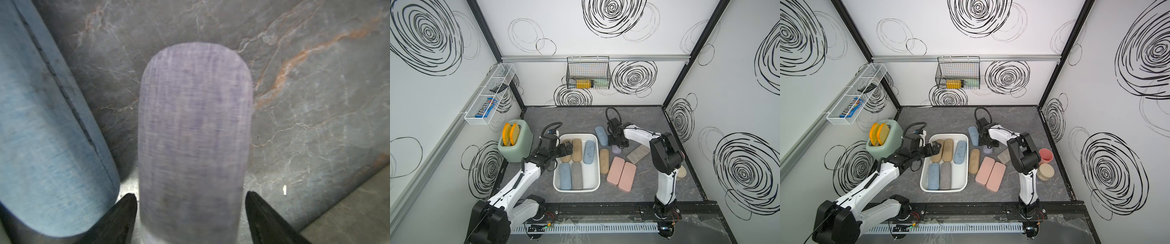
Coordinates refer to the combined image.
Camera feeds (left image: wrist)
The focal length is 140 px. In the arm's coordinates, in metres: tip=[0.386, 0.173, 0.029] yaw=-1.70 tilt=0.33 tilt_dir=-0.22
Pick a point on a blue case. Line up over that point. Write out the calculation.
Blue case: at (52, 148)
Where the gripper would land: (192, 200)
Error right in the image ≈ -0.072 m
Error up in the image ≈ 0.040 m
Image right, in the arm's axes = (cos(yaw), sin(yaw)) = (cos(-1.70), sin(-1.70)) = (-0.129, -0.992)
Image up, in the arm's axes = (-sin(yaw), cos(yaw)) = (0.992, -0.129)
Move = error right × image right + error up × image up = -0.072 × (-0.129, -0.992) + 0.040 × (0.992, -0.129) = (0.049, 0.066) m
New position = tip + move = (0.386, 0.173) + (0.049, 0.066) = (0.435, 0.239) m
Distance to move = √(0.049² + 0.066²) = 0.082 m
Lined up before moving (within 0.02 m)? 0.082 ≥ 0.02, so no
